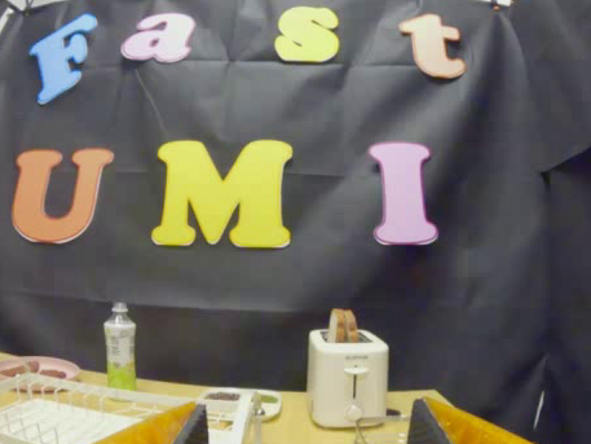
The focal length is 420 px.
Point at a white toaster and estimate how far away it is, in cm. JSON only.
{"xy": [348, 378], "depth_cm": 63.0}
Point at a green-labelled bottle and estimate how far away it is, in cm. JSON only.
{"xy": [118, 348], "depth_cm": 66.3}
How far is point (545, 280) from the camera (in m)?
0.999
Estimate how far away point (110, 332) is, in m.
0.664
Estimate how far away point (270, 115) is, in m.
0.999
